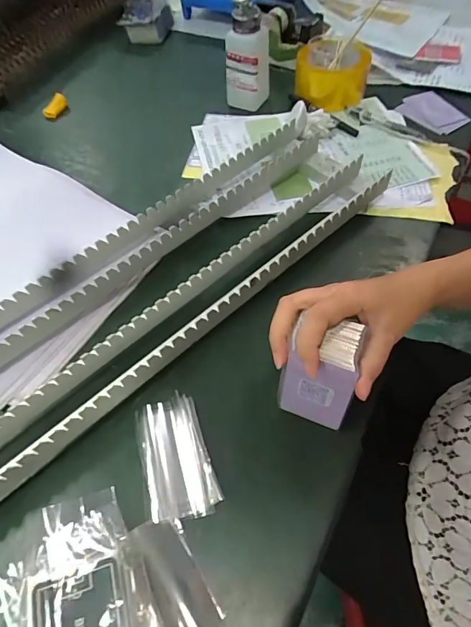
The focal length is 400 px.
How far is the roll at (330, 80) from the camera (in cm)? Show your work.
Endpoints: (295, 75), (368, 75)
Actual span ~ 11.4 cm
Span in the image = 368 - 295 = 73 px
Depth = focal length * actual span / span in the image = 400 * 11.4 / 73 = 62.5 cm
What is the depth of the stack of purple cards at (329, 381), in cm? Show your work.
Endpoints: (351, 319), (321, 425)
Actual span ~ 9.4 cm
Span in the image = sqrt((351 - 321)**2 + (425 - 319)**2) = 110 px
Depth = focal length * actual span / span in the image = 400 * 9.4 / 110 = 34.2 cm
